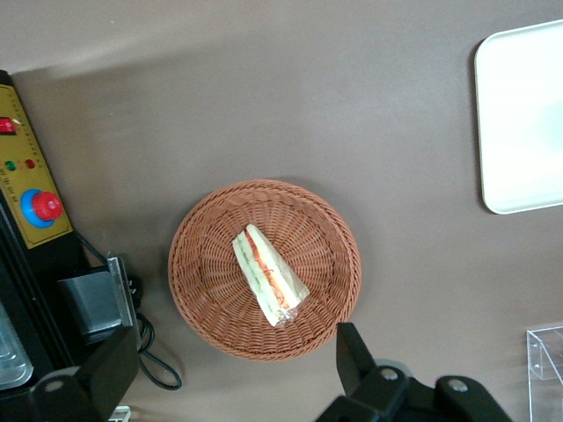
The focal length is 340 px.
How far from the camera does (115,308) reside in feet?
1.734

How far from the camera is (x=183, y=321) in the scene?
598 millimetres

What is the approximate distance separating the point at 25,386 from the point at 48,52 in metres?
0.475

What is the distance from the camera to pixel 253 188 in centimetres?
48.4

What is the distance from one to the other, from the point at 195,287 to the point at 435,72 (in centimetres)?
49.2

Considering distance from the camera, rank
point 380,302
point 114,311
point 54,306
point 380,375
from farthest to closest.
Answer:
point 380,302 → point 114,311 → point 54,306 → point 380,375

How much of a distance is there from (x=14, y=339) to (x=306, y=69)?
543mm

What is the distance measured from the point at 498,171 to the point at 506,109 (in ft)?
0.303

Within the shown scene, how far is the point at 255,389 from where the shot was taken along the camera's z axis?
2.050 ft

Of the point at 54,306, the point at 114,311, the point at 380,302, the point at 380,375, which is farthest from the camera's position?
the point at 380,302

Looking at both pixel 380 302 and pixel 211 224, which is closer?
pixel 211 224

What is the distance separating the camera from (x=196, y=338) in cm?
60.5

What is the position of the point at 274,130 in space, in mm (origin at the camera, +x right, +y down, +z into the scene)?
(-15, -130, 521)

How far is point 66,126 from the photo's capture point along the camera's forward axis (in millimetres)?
529

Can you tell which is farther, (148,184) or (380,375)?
(148,184)

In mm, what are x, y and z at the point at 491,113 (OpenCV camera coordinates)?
(308, -151, 504)

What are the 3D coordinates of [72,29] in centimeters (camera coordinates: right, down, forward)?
(-31.1, -27.4, 49.9)

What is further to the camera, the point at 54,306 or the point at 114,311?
the point at 114,311

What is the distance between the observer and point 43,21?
0.498m

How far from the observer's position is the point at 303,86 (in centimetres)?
50.6

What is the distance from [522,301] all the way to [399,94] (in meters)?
0.404

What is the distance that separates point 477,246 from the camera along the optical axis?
55.2cm

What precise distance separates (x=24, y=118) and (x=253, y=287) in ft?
1.400
